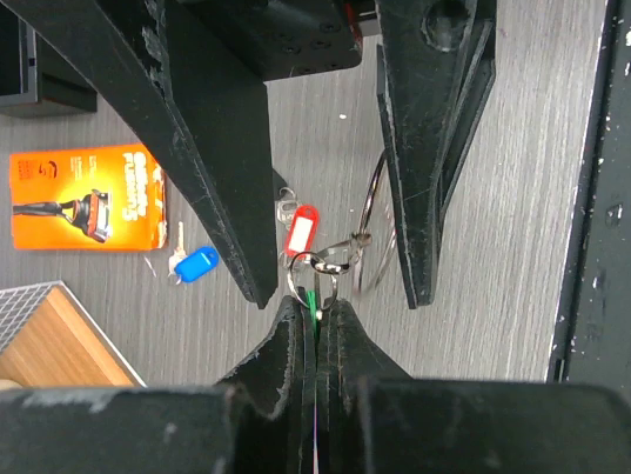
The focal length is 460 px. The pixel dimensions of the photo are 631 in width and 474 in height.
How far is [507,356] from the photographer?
1.175 ft

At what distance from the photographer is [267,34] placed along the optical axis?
0.134 metres

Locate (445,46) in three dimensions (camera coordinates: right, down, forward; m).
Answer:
(0.025, -0.037, 0.089)

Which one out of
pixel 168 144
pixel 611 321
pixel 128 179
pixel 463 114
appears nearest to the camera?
pixel 168 144

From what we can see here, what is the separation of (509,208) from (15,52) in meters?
0.523

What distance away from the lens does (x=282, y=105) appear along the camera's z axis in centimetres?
41.3

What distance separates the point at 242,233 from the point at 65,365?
44.6 centimetres

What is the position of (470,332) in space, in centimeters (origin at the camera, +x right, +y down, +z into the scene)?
(12.5, 7.7, 36.7)

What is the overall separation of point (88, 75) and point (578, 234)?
344mm

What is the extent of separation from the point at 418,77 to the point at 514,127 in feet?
0.968

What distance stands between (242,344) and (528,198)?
0.279 m

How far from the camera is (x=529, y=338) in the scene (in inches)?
13.87

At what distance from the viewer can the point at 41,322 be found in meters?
0.496

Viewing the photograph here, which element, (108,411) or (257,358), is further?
(257,358)

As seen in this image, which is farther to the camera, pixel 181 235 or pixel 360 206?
pixel 181 235

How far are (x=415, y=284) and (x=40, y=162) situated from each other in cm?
47.0

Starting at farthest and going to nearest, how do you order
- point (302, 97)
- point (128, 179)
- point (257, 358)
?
point (128, 179), point (302, 97), point (257, 358)

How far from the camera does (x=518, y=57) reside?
1.147 ft

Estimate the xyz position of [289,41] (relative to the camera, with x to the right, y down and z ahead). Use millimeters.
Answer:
(-8, -58, 138)

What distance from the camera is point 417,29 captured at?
87mm

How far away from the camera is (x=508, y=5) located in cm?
35.1

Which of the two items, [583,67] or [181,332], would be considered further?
[181,332]

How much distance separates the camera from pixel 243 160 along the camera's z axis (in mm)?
144
